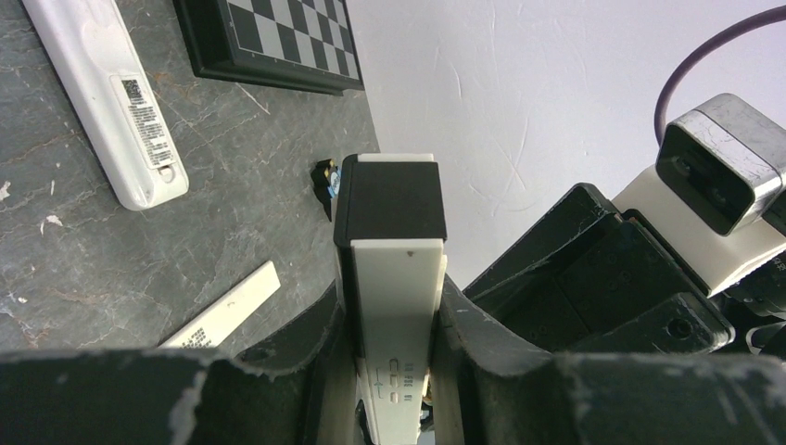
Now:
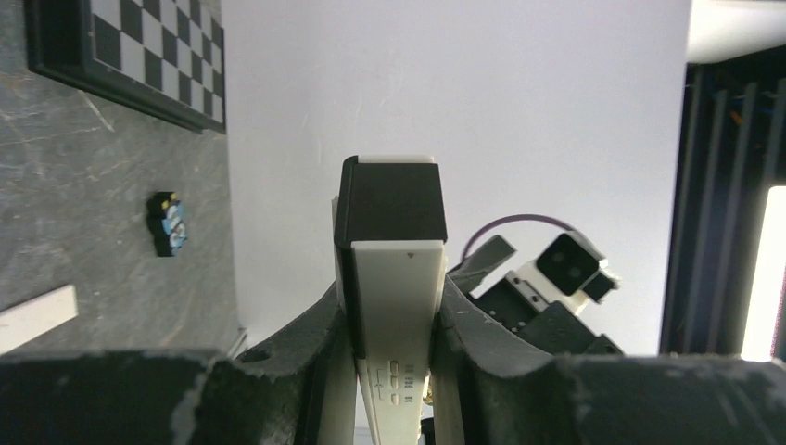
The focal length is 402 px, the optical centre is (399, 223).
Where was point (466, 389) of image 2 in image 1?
on the gripper
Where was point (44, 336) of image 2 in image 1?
[262, 307]
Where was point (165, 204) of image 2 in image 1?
[326, 172]
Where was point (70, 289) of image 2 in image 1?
[271, 264]
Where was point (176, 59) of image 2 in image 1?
[306, 26]
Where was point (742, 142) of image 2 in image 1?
out of view
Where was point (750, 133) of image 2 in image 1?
out of view
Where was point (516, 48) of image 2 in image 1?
out of view
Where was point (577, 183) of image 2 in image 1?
out of view
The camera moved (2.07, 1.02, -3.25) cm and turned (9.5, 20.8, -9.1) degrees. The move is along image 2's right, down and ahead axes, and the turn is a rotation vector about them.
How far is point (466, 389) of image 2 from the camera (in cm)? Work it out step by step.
Match in image 1: it moves with the camera, so can't triangulate
Depth by eye ≈ 6.2 cm
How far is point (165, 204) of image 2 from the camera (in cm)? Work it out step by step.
Match in image 1: (326, 172)
Lens distortion: small
Corrected for the turn = (326, 172) rotated by (-9.5, -20.8, 9.1) degrees = (164, 212)
Shift in y = 212 - 204 = 8 px, too small to triangulate
Depth by eye ≈ 46.3 cm
